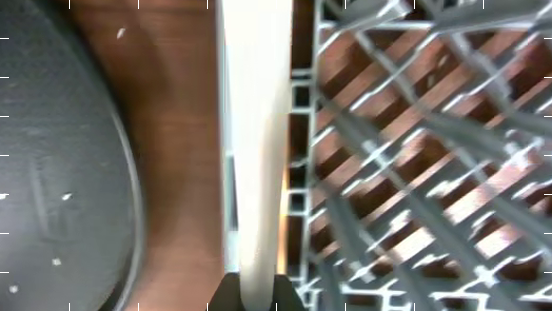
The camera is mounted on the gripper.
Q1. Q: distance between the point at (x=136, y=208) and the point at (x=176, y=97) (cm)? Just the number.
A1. 8.5

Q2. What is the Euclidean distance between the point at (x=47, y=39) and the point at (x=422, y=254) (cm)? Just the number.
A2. 28.7

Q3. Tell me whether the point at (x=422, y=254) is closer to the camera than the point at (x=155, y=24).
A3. No.

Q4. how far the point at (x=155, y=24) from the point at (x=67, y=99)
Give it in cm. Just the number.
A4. 7.7

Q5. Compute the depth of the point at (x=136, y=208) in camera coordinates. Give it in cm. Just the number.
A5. 23.9

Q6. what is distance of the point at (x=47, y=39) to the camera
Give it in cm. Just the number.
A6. 20.7

